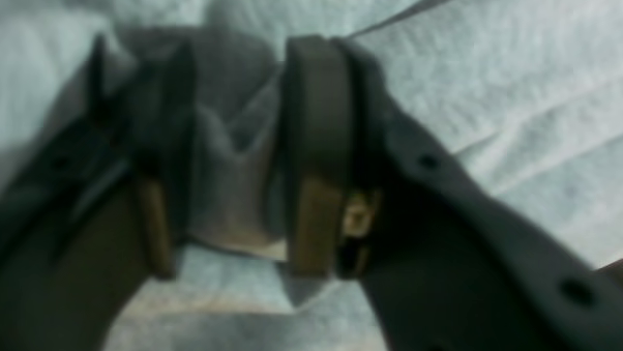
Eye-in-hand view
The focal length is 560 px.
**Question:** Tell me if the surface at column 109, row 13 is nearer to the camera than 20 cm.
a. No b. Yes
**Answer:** b. Yes

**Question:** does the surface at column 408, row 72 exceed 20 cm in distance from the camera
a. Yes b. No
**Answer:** b. No

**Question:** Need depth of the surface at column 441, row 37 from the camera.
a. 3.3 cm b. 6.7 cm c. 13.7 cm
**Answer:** c. 13.7 cm

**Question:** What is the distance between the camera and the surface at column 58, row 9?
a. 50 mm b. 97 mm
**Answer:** b. 97 mm

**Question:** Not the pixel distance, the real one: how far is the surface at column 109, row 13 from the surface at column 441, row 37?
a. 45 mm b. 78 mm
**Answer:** b. 78 mm

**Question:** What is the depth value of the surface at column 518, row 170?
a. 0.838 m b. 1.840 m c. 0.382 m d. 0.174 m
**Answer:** d. 0.174 m

